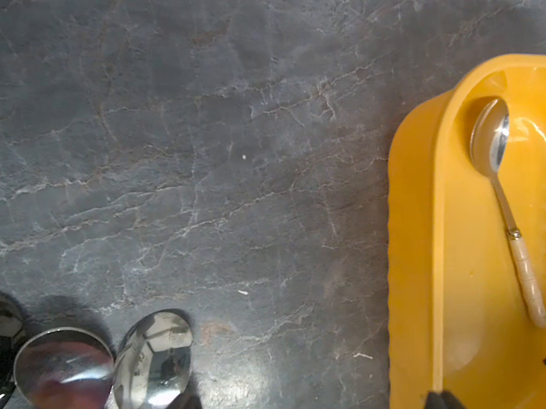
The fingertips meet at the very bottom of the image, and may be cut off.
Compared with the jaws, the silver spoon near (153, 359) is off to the left.
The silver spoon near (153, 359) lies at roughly 19 cm from the camera.
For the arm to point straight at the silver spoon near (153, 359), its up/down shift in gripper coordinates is 7 cm down.
